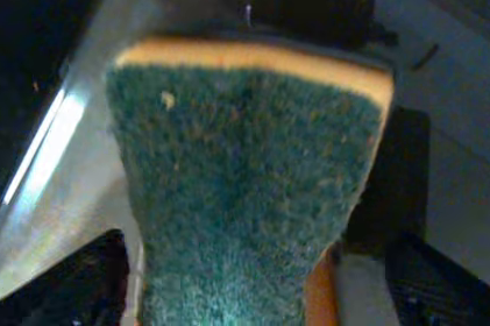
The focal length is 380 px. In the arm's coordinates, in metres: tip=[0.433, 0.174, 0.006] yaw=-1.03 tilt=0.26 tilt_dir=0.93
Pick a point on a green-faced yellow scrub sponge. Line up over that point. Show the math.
Green-faced yellow scrub sponge: pixel (245, 186)
Spot straight below the gripper: (253, 251)
Gap right in the image ≈ 0.001 m
Gap up in the image ≈ 0.024 m
Image right, in the arm's axes = (cos(yaw), sin(yaw)) = (cos(-1.03), sin(-1.03)) = (0.515, -0.857)
Image up, in the arm's axes = (-sin(yaw), cos(yaw)) = (0.857, 0.515)
Move = gap right × image right + gap up × image up = 0.001 × (0.515, -0.857) + 0.024 × (0.857, 0.515) = (0.021, 0.012) m
Goal = tip + move = (0.433, 0.174) + (0.021, 0.012) = (0.454, 0.186) m
Length of the move = √(0.021² + 0.012²) = 0.024 m
Lined up before the move (within 0.02 m)? 0.024 ≥ 0.02, so no
